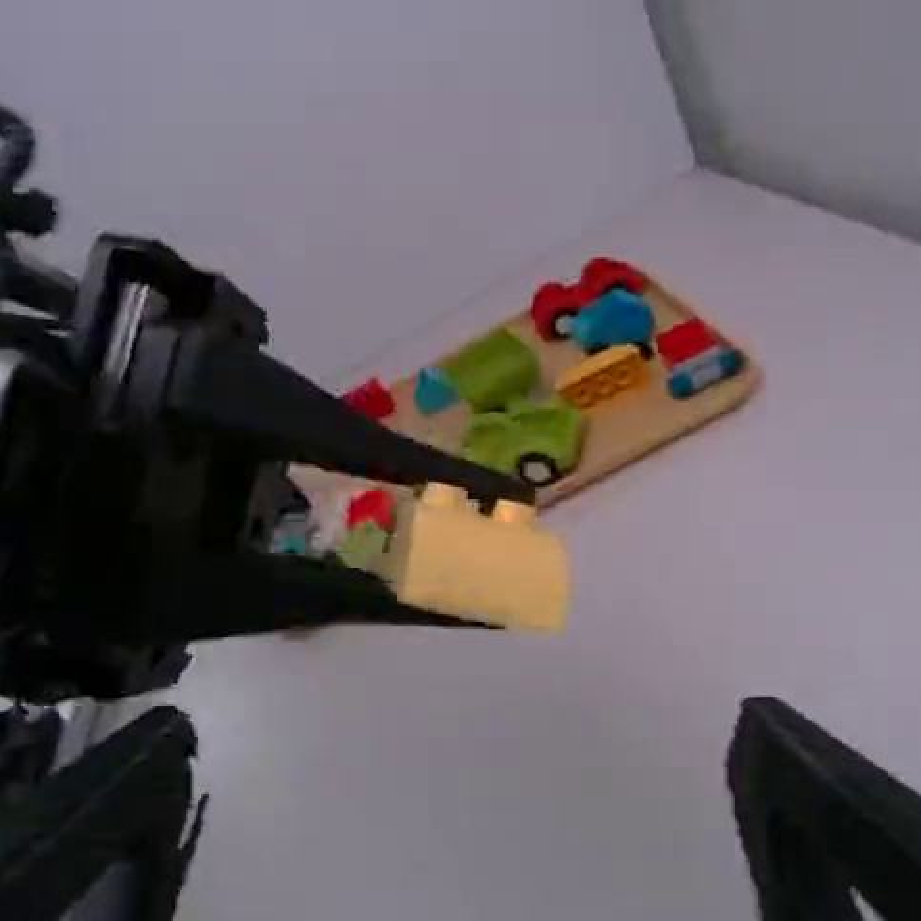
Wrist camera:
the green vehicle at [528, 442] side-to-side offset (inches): 1.7 right
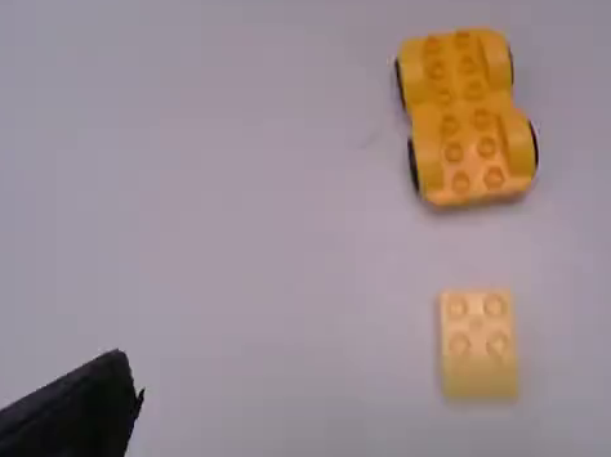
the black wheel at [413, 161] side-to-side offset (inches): 0.7 right
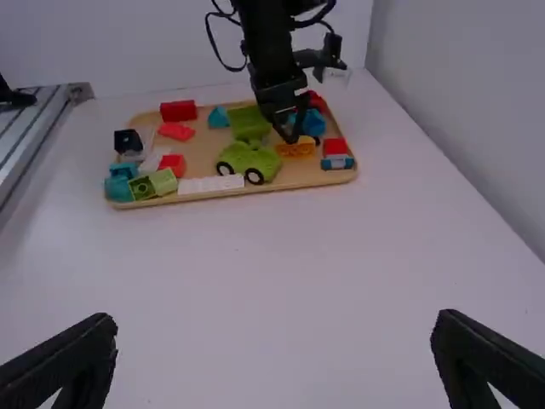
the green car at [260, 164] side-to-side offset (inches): 0.9 left
